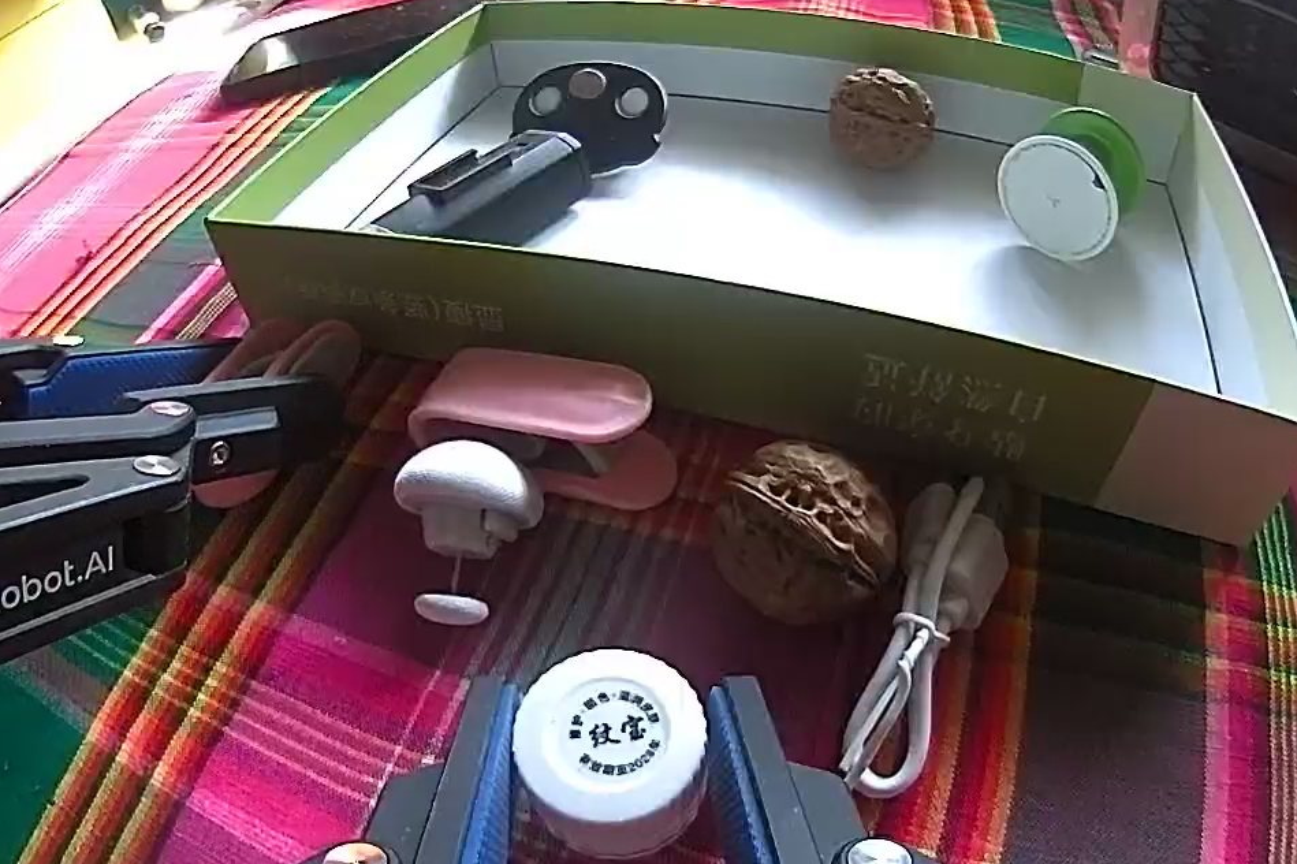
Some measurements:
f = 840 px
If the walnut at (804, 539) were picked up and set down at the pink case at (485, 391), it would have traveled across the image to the left.
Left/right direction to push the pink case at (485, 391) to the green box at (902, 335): right.
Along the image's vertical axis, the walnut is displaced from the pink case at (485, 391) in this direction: down.
